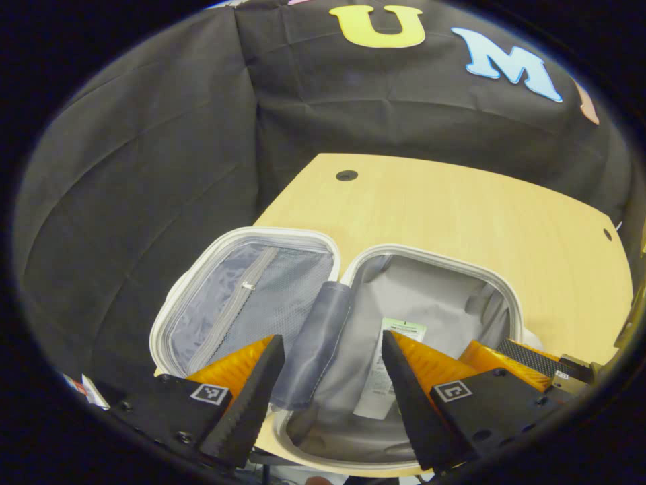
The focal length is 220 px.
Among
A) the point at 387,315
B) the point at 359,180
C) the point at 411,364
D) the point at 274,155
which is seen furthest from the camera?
the point at 274,155

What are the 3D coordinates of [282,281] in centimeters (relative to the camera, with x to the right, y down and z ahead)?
(-6.0, 6.4, 30.8)

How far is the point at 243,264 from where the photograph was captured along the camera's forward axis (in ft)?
1.138

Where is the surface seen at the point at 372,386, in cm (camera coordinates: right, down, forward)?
(5.9, 20.3, 20.6)

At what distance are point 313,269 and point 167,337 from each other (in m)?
0.280

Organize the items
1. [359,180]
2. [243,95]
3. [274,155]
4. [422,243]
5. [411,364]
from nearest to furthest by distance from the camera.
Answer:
1. [411,364]
2. [422,243]
3. [359,180]
4. [243,95]
5. [274,155]

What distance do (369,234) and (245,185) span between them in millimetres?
895

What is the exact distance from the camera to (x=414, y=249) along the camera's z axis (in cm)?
27.1

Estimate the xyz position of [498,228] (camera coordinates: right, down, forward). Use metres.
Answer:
(0.390, -0.038, 0.362)

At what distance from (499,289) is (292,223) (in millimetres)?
430

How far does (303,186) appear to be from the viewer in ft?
1.960

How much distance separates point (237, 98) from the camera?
80.4 cm

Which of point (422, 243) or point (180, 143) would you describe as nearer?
point (422, 243)

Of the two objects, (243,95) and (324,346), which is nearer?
(324,346)

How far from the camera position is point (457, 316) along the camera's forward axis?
24.8 cm

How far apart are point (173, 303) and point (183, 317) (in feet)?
0.100

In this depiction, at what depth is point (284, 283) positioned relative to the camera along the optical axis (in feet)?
0.995

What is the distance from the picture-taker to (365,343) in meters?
0.253

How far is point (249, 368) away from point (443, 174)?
2.173ft

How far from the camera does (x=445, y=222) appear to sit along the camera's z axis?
405 mm

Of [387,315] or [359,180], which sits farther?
[359,180]

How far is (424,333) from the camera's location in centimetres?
24.6

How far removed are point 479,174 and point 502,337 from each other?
573mm
